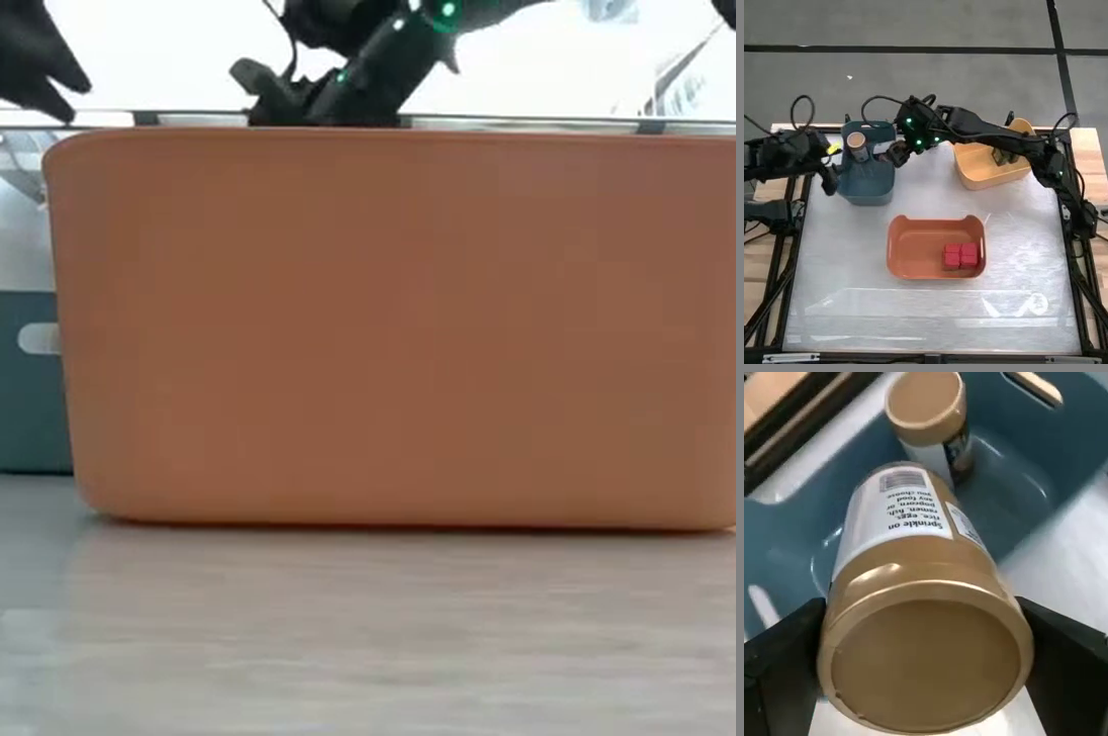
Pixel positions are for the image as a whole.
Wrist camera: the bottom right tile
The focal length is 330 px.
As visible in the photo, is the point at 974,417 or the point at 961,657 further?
the point at 974,417

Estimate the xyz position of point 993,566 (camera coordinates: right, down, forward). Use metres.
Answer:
(0.019, 0.004, 0.099)

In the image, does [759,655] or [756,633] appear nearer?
[759,655]

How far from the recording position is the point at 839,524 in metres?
0.355

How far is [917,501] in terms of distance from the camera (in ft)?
0.379

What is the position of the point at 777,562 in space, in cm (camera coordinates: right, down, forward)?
(-14.1, 0.8, 29.7)

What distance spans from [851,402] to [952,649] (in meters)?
0.412

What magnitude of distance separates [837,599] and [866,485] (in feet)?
0.233

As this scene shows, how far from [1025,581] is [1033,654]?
0.725ft

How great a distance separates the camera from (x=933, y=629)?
0.277 ft

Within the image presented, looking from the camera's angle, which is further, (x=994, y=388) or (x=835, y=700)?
(x=994, y=388)

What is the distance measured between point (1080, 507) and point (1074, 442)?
3.48 inches

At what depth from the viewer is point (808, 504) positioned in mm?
310

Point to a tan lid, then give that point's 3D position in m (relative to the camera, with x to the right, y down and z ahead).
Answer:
(925, 645), at (0.000, 0.024, 0.086)

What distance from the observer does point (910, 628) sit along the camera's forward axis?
0.083 metres

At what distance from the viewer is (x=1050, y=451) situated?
0.901ft

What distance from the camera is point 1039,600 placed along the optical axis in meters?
0.294

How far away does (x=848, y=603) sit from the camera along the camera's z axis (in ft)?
0.258
